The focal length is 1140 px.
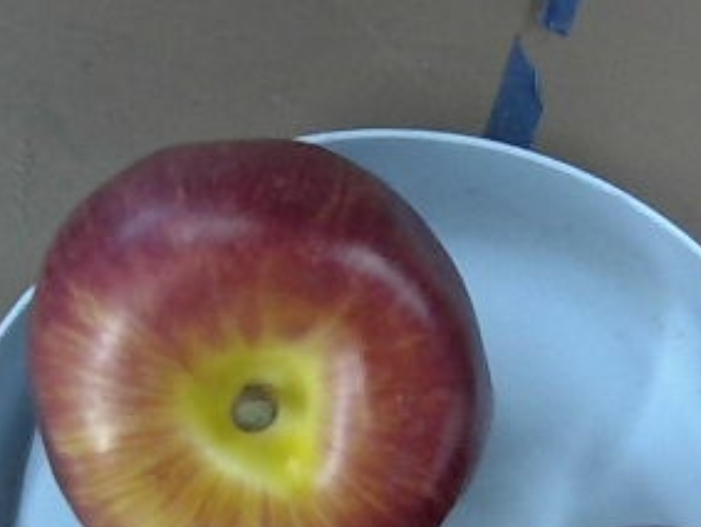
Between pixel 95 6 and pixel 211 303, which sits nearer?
pixel 211 303

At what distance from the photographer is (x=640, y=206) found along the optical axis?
0.706ft

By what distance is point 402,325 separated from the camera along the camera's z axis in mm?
168

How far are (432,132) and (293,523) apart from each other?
0.268 ft

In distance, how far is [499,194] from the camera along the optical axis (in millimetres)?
223

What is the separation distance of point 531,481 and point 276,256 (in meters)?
0.10

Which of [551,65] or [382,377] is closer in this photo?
[382,377]

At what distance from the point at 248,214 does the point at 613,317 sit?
94 mm

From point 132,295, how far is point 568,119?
10.9 centimetres

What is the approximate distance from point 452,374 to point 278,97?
9.0cm

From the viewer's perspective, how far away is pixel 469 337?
0.573ft

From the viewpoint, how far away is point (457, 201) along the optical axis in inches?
8.89

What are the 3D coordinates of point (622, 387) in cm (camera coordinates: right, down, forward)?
(5.6, 2.5, 23.3)

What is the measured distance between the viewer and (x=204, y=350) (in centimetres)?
16.7

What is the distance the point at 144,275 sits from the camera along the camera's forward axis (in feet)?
0.55

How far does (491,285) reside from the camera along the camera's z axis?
234mm

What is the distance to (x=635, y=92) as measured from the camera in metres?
0.24

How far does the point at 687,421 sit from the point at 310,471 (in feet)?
0.32

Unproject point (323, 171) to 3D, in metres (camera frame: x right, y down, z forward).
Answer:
(-0.004, -0.014, 0.179)

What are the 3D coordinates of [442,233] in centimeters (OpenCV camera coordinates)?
(1.8, -0.6, 23.1)
